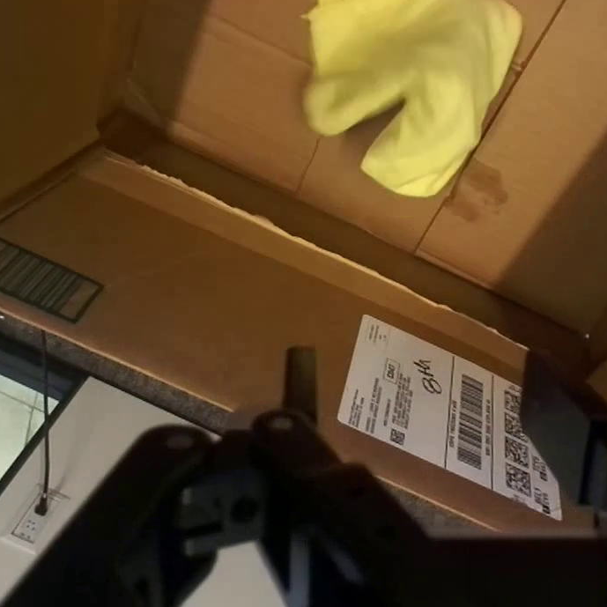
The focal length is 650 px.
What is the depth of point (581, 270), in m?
0.562
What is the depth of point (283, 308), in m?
0.462
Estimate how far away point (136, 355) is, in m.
0.379
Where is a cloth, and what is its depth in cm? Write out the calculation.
Pixel: (433, 56)
Edge pixels: (310, 35), (488, 108)
Size in pixels = sqrt((488 - 310)^2 + (108 - 35)^2) = 192 px
True size ≈ 14.4 cm
Distance from the camera = focal length * true size / size in pixels = 650 * 14.4 / 192 = 48.8 cm
